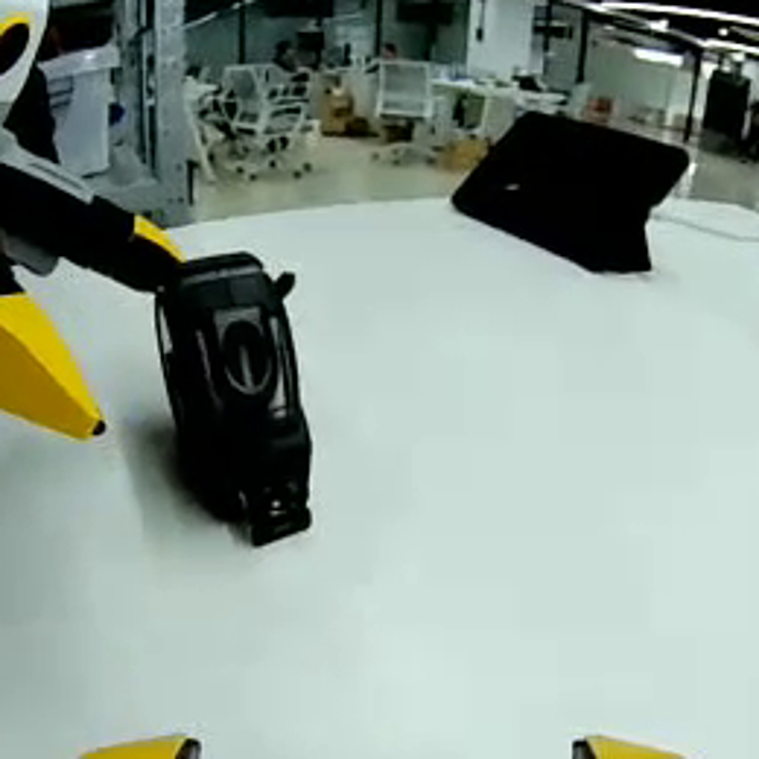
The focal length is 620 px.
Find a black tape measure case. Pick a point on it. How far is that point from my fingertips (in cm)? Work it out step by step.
Where the fingertips would meet: at (405, 722), depth ~ 12.5 cm
Black tape measure case: at (226, 345), depth ~ 20.8 cm
Forward = object depth - fingertip depth = 20.8 - 12.5 = 8.3 cm
Right of the fingertips ~ -6.0 cm
Down from the fingertips ~ -9.4 cm
Total distance = sqrt(forward**2 + right**2 + down**2) = sqrt(8.3**2 + (-6.0)**2 + (-9.4)**2) = 13.9 cm
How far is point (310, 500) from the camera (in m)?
0.244
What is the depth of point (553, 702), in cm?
17.4
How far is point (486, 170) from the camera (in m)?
0.614
